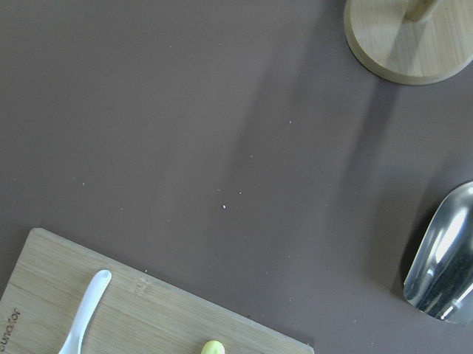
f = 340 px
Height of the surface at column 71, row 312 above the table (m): 0.02
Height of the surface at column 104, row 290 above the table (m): 0.02
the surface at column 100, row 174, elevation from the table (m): 0.00
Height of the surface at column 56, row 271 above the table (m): 0.02
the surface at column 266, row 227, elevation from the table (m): 0.00
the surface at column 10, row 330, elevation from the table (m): 0.02
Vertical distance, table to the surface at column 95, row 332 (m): 0.02
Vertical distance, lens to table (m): 0.37
